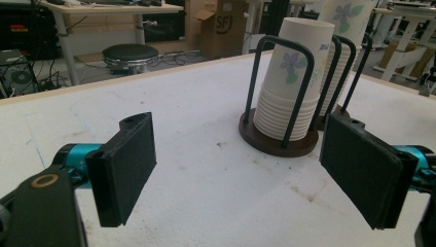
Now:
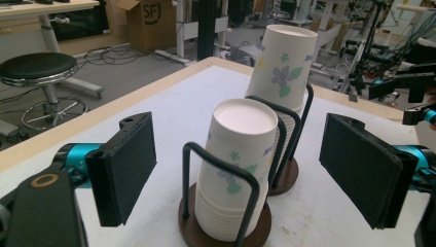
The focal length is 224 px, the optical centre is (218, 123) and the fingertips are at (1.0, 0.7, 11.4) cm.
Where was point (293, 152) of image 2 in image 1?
[345, 106]
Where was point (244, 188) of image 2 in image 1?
[300, 77]
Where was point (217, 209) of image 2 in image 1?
[274, 101]
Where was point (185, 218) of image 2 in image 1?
[245, 123]
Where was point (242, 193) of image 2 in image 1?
[297, 84]
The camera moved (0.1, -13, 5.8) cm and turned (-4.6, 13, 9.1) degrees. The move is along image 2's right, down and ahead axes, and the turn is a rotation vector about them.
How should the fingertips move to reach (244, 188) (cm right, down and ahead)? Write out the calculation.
Same point in image 1: (300, 77)
Lens distortion: small
Without the rotation = (300, 77) rotated by (4.6, -13, -9.1) degrees = (238, 53)
Parallax in y = 53 − 188 = -135 px
Pixels from centre = 53 − 123 = -70 px
Depth = (focal length × move down − pixels from centre × move ahead) ÷ parallax = (224 × (-13) − (-70) × 5.8) ÷ (-135) = (-2912 − (-406)) ÷ (-135) = -2506 ÷ (-135) = 18.6 cm
Right of the camera = (x − centre x) × depth ÷ focal length = (244 − 218) × 18.6 ÷ 224 = 2.2 cm
Down from the camera = (y − centre y) × depth ÷ focal length = (188 − 123) × 18.6 ÷ 224 = 5.4 cm
From the fingertips = (right, down, depth) − fingertips = (2.2, 5.4, 18.6) − (1.0, 0.7, 11.4) = (1.2, 4.7, 7.2) cm
Is that point where the fingertips would close? no
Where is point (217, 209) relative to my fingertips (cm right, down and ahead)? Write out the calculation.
Same point in image 1: (274, 101)
Lens distortion: small
Without the rotation = (274, 101) rotated by (4.6, -13, -9.1) degrees = (217, 79)
Parallax in y = 79 − 209 = -130 px
Pixels from centre = 79 − 123 = -44 px
Depth = (focal length × move down − pixels from centre × move ahead) ÷ parallax = (224 × (-13) − (-44) × 5.8) ÷ (-130) = (-2912 − (-255.2)) ÷ (-130) = -2656.8 ÷ (-130) = 20.4 cm
Right of the camera = (x − centre x) × depth ÷ focal length = (217 − 218) × 20.4 ÷ 224 = -0.1 cm
Down from the camera = (y − centre y) × depth ÷ focal length = (209 − 123) × 20.4 ÷ 224 = 7.8 cm
From the fingertips = (right, down, depth) − fingertips = (-0.1, 7.8, 20.4) − (1.0, 0.7, 11.4) = (-1.1, 7.1, 9.0) cm
Is that point where the fingertips would close? no
